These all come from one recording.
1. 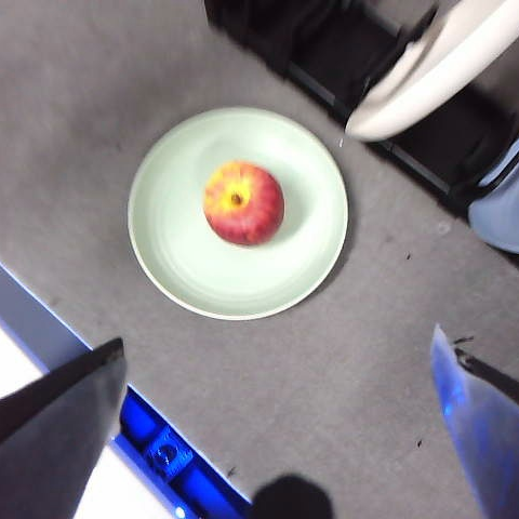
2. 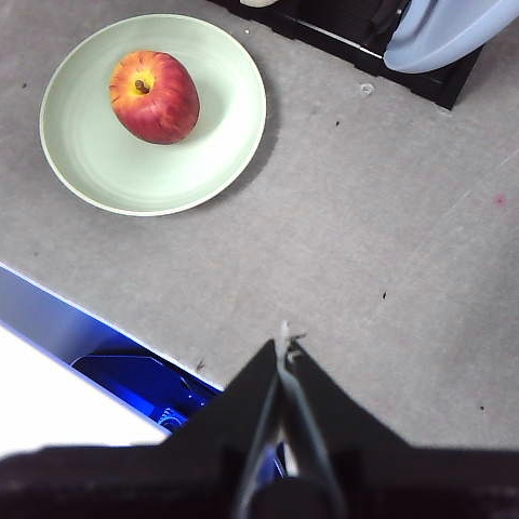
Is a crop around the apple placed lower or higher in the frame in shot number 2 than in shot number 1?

Higher

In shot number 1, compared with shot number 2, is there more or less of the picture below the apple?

Less

